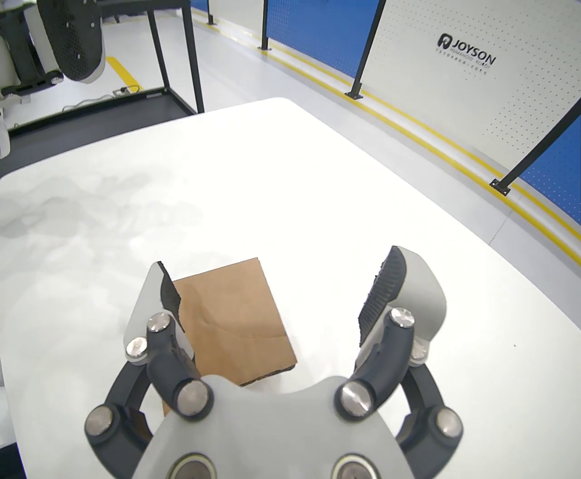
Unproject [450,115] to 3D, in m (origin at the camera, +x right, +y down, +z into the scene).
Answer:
(1.348, -0.971, 1.597)

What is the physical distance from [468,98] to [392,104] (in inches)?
23.58

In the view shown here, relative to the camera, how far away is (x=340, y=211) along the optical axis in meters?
0.35

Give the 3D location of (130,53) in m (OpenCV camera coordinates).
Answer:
(-1.488, -1.876, 2.046)

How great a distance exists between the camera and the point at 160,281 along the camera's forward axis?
0.10m

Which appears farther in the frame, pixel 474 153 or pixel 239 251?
pixel 474 153

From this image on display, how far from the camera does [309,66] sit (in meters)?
2.25

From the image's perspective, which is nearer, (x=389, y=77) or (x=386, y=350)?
(x=386, y=350)

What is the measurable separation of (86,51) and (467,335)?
0.44m

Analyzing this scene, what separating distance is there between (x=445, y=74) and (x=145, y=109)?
1.99m

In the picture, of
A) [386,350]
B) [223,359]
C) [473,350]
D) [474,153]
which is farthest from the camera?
[474,153]

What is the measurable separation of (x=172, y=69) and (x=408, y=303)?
2.60 meters

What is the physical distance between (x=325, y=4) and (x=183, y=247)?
102.24 inches

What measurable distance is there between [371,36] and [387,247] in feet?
7.25

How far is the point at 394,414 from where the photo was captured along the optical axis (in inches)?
8.05

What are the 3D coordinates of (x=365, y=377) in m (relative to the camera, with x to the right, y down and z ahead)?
(0.026, 0.042, 0.065)

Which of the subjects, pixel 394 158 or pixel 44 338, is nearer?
pixel 44 338

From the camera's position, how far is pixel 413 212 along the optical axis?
1.203ft

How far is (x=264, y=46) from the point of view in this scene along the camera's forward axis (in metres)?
2.43

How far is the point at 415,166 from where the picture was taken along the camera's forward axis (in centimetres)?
155.9

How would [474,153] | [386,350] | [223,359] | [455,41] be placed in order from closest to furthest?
[386,350]
[223,359]
[455,41]
[474,153]

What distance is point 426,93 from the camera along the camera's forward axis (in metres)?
1.63

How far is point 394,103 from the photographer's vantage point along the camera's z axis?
185.3cm
